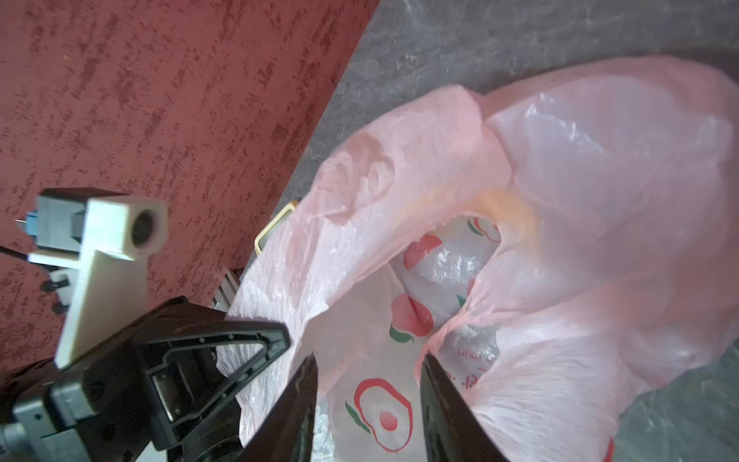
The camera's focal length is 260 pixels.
Query: Please tell me the depth of the spot at (361,111) as seen from the camera. (Unit: millimetres)
Result: 477
Query: The spot at (61,302) to the spot at (119,305), how far? (Unit: millimetres)
Result: 29
Query: I'd like the distance from the camera to the spot at (448,273). (Unit: millimetres)
Result: 311
Query: The spot at (263,34) — depth? (Unit: millimetres)
Result: 464
